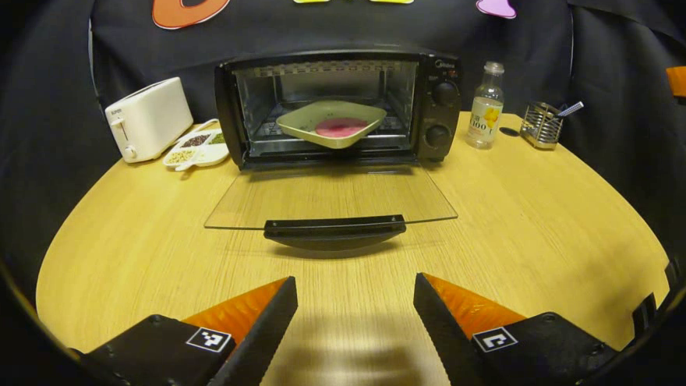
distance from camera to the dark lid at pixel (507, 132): 45.7 centimeters
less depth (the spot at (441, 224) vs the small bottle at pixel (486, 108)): the spot at (441, 224)
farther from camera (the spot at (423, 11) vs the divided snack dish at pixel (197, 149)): the spot at (423, 11)
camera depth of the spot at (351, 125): 35.6 centimeters
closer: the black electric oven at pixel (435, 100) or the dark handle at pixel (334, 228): the dark handle
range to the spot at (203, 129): 49.7 centimeters
